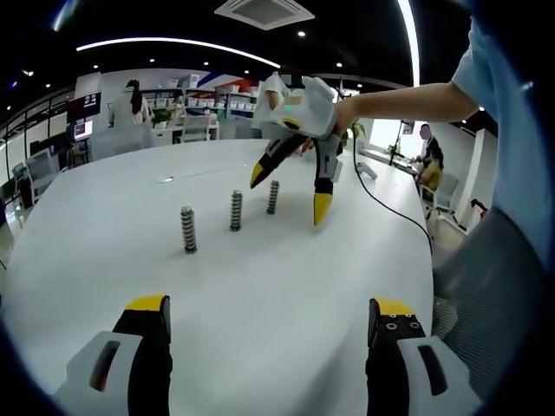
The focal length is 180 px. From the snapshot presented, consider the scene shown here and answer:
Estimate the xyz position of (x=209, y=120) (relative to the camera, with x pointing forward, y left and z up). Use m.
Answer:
(2.622, 1.075, 1.601)

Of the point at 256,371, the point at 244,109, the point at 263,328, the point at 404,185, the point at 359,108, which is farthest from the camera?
the point at 244,109

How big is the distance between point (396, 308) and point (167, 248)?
242mm

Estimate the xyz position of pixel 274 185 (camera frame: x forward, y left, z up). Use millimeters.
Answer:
(296, -1, 49)

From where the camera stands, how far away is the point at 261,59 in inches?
142.76

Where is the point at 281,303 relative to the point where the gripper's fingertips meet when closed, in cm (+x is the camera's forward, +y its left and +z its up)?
(5.0, -0.4, -2.7)

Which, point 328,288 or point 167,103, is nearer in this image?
point 328,288

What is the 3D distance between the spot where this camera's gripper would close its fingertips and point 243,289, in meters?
0.070

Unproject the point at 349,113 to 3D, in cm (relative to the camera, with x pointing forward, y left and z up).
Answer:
(24.0, -11.9, 16.4)

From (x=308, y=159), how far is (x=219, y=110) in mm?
3883

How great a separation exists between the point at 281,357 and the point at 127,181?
20.35 inches

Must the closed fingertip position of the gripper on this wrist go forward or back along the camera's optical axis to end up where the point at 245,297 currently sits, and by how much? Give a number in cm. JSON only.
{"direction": "forward", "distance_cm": 5.0}

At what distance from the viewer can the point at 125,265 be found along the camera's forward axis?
160 millimetres

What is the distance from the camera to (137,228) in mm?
224

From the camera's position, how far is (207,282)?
17.3 centimetres

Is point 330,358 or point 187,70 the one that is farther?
point 187,70

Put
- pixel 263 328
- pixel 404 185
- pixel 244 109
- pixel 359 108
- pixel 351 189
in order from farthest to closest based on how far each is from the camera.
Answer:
pixel 244 109
pixel 404 185
pixel 351 189
pixel 359 108
pixel 263 328

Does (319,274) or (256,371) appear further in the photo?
(319,274)

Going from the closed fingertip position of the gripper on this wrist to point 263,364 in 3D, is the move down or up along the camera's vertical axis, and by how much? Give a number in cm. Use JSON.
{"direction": "down", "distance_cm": 5.7}

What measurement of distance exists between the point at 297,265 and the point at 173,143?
120.65 inches

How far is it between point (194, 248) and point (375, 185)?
2.318 ft

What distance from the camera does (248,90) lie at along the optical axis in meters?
5.261

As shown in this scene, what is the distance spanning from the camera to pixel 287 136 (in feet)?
0.932

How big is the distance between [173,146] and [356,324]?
3.403ft

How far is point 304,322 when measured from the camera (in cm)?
14.8

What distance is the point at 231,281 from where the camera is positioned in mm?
181

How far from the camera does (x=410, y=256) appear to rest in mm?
258
